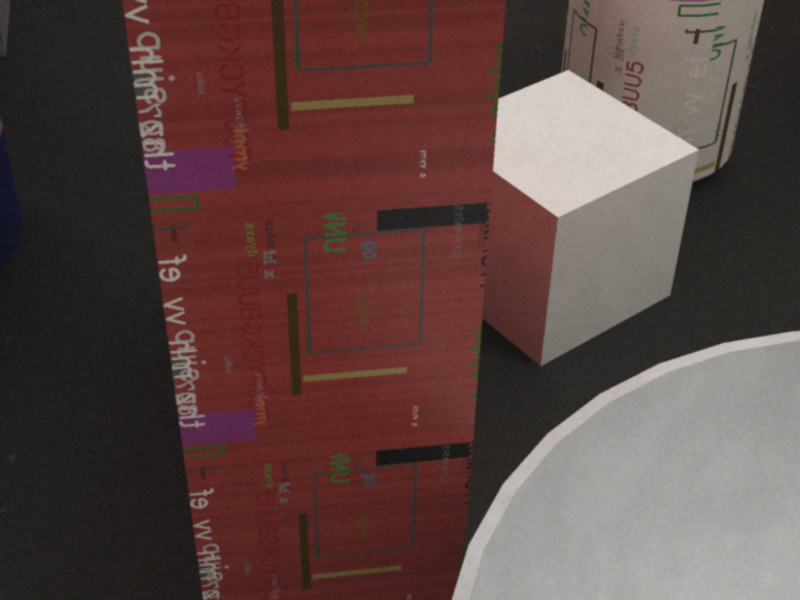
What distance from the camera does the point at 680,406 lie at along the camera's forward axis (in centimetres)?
29.4

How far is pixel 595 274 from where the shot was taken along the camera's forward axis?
0.40 metres

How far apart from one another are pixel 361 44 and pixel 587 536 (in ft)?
0.45

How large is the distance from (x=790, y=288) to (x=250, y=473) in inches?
9.56

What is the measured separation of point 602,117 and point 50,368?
18.7cm

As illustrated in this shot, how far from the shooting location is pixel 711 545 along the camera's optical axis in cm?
30.9

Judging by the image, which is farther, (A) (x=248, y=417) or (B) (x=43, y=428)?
(B) (x=43, y=428)

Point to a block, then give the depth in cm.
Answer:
(580,215), 37.4 cm

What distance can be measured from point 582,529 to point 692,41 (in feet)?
0.68

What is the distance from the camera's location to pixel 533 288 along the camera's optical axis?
0.39 m

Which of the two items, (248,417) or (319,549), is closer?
(248,417)

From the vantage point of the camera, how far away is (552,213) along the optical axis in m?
0.37

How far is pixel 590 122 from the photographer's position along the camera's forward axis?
0.41 meters

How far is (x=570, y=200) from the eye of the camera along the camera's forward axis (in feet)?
1.23

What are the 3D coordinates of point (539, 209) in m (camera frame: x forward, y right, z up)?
(0.373, 0.040, 0.026)

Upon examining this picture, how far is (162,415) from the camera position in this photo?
0.39 meters

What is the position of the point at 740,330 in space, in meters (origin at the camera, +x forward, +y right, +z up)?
(0.419, 0.109, -0.010)

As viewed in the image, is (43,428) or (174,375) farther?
(43,428)
